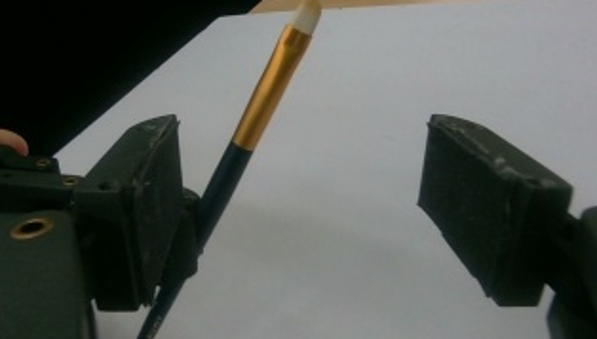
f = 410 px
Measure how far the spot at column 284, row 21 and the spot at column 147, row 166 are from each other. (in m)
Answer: 0.427 m
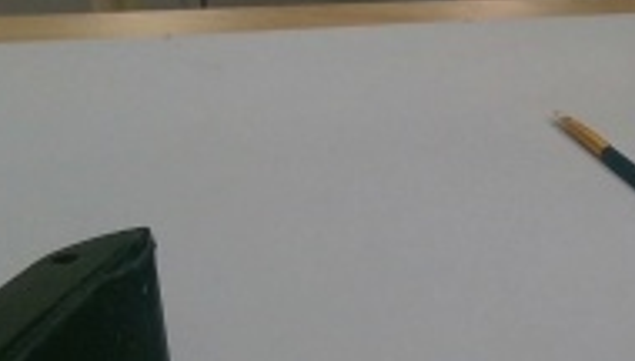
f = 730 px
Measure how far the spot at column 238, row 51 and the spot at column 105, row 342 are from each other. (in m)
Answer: 0.347 m
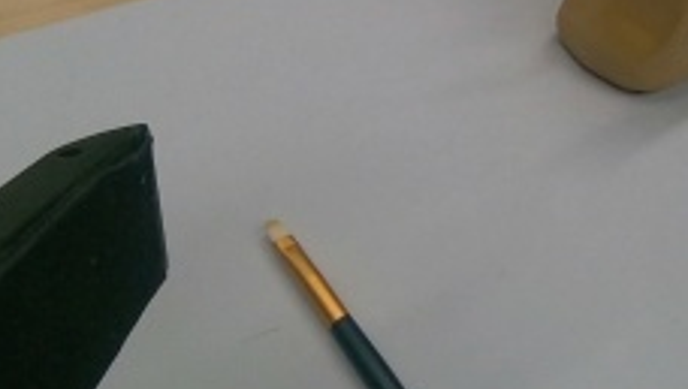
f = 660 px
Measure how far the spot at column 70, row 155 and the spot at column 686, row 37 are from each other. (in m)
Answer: 0.248 m
